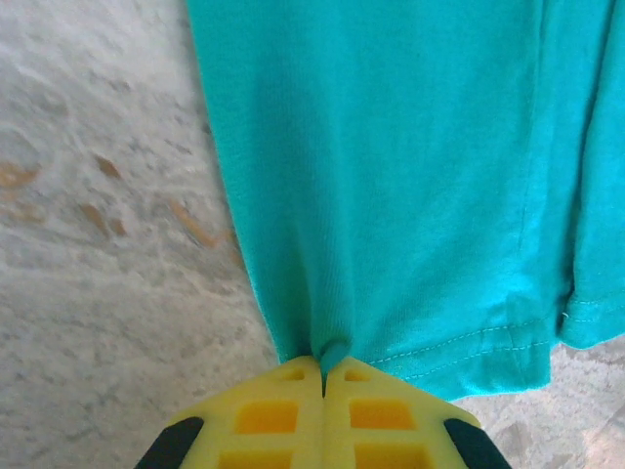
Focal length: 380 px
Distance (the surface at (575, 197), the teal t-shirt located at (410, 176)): 7 centimeters
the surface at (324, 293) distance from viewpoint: 9 centimeters
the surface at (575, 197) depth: 13 centimeters
